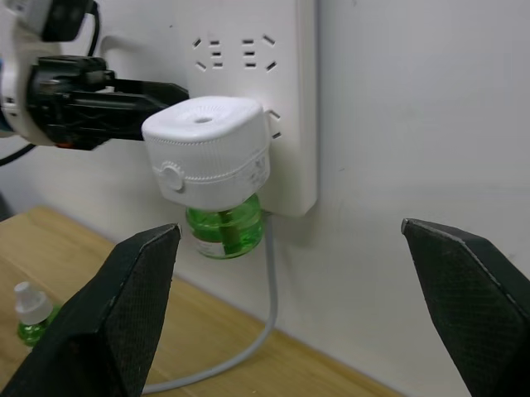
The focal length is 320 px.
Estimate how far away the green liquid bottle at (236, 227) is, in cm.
19.2
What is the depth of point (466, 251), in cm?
7.3
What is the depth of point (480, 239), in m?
0.077
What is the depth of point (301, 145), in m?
0.191
